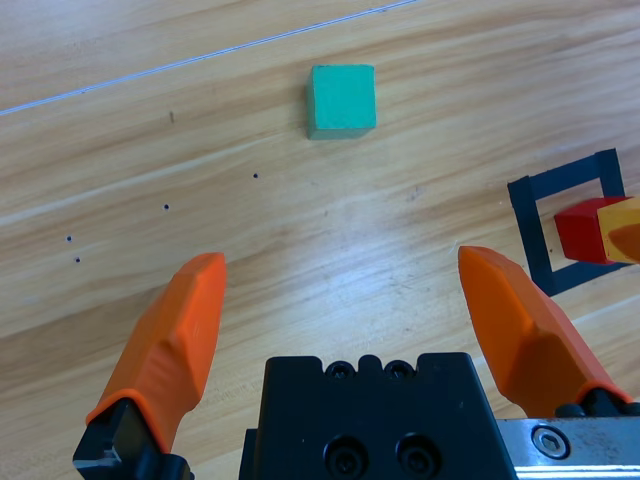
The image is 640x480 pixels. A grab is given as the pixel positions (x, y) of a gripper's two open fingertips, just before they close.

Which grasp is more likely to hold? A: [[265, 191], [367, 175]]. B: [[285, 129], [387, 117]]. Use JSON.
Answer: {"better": "B", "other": "misses"}

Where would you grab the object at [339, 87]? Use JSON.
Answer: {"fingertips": [[291, 109], [378, 108]]}

